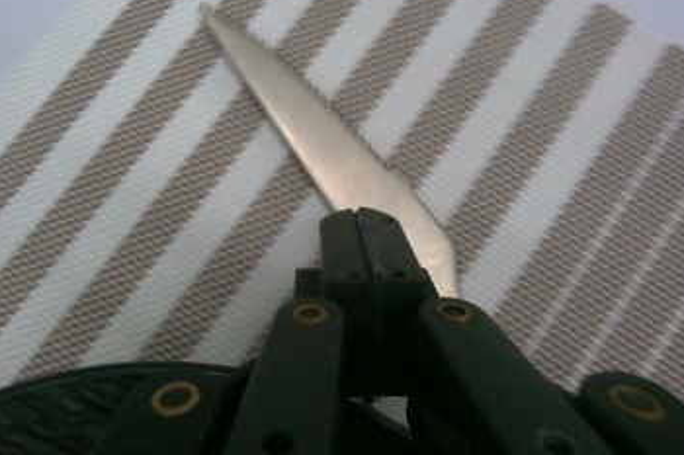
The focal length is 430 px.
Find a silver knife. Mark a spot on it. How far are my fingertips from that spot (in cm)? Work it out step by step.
Where the fingertips would meet: pixel (349, 245), depth ≈ 11.2 cm
Silver knife: pixel (358, 184), depth ≈ 9.5 cm
Forward = object depth - fingertip depth = 9.5 - 11.2 = -1.7 cm
Right of the fingertips ≈ 0.1 cm
Down from the fingertips ≈ -1.5 cm
Total distance = sqrt(forward^2 + right^2 + down^2) = sqrt((-1.7)^2 + 0.1^2 + (-1.5)^2) = 2.3 cm
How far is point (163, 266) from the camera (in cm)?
11.4
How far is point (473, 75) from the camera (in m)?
0.122
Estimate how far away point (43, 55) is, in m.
0.125
